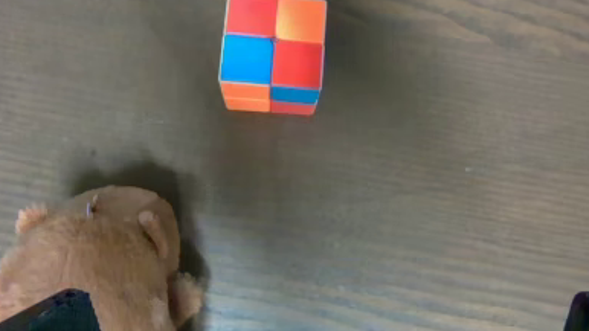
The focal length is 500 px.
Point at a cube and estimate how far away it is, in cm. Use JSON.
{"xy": [273, 48], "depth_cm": 24.2}
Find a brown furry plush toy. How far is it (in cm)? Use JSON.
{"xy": [96, 246], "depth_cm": 19.3}
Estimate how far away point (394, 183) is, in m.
0.29
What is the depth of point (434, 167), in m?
0.29
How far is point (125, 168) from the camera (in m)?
0.27
